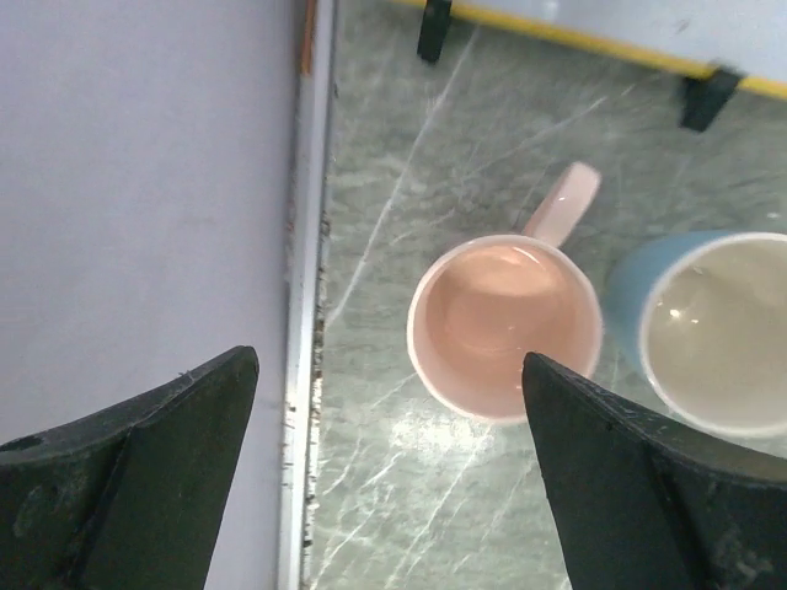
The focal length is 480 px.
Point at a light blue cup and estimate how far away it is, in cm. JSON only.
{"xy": [719, 333], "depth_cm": 26.6}
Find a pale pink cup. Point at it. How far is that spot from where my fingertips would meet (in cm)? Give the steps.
Where the fingertips would meet: at (396, 359), depth ≈ 14.9 cm
Pale pink cup: at (504, 325), depth ≈ 30.3 cm
Forward = object depth - fingertip depth = 30.3 - 14.9 = 15.4 cm
Right of the fingertips ≈ 6.9 cm
Down from the fingertips ≈ -0.2 cm
Total distance = √(forward² + right² + down²) = √(15.4² + 6.9² + (-0.2)²) = 16.9 cm
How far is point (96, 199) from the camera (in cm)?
16.7
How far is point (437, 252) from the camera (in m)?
0.306
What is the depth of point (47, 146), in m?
0.146
